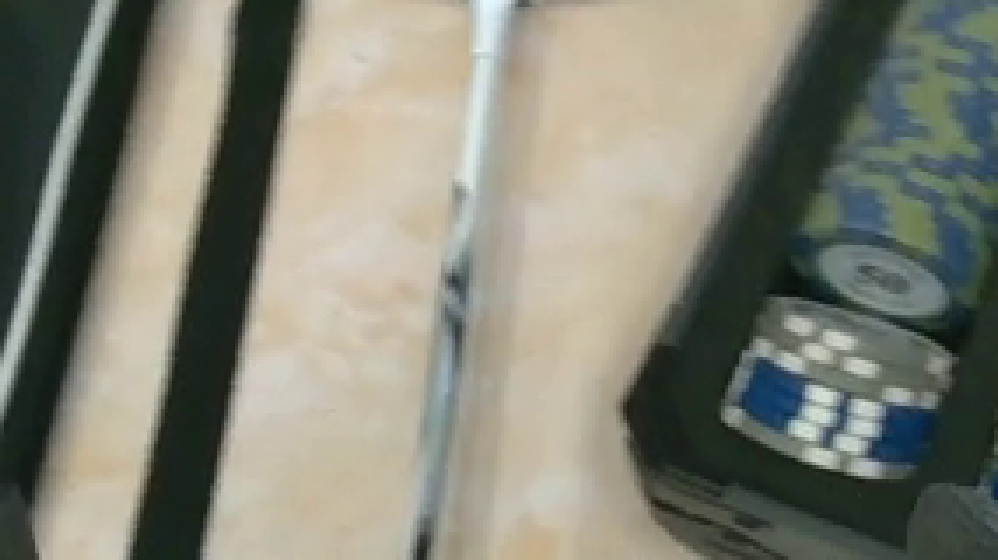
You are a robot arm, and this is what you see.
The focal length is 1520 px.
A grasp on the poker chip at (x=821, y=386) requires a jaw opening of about 3.9 cm.
